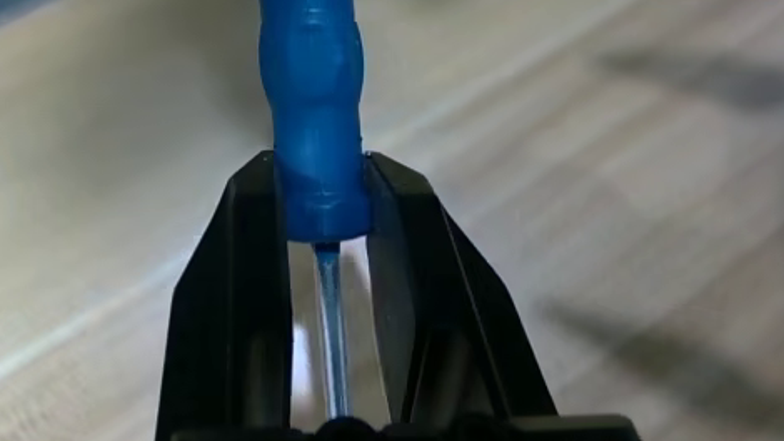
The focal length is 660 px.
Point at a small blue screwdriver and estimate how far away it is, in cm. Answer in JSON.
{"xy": [306, 5], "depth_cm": 12.8}
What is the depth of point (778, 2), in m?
0.208
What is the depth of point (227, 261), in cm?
9.6
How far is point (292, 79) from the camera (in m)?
0.129
